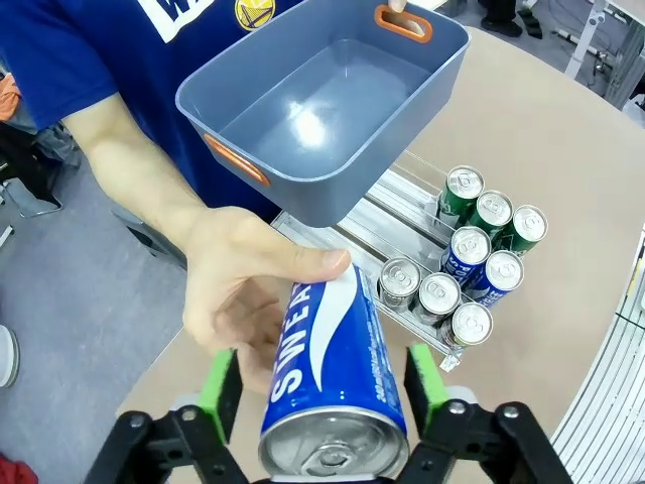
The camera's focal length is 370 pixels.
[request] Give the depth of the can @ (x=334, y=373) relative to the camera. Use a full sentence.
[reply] Judging by eye, the can @ (x=334, y=373) is 11.7 centimeters from the camera.
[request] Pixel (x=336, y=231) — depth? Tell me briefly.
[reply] The distance from the camera to pixel (x=336, y=231) is 60.4 centimeters.
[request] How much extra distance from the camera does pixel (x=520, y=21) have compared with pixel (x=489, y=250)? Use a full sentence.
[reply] With pixel (x=489, y=250) set to zero depth, pixel (x=520, y=21) sits at 160.4 centimeters.
